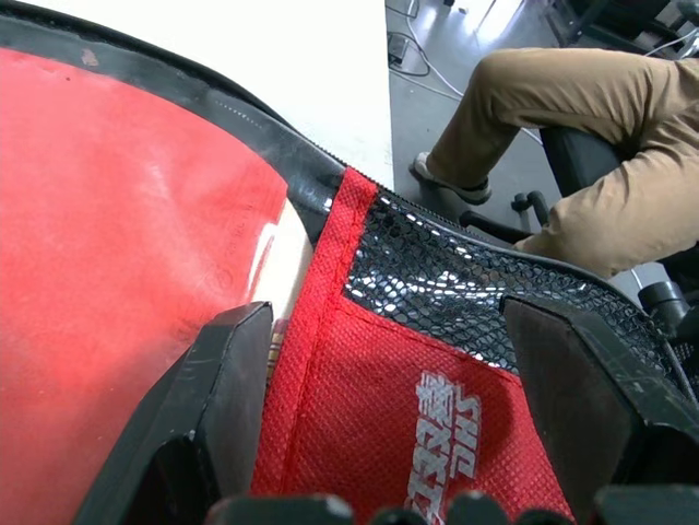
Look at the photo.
**Estimate depth: pixel (x=317, y=171). Answer in centimetres.**
13.8 centimetres

**Estimate depth: pixel (x=107, y=328). Answer in centimetres.**
9.6 centimetres

**Estimate depth: pixel (x=32, y=46). Answer in centimetres.**
12.9 centimetres

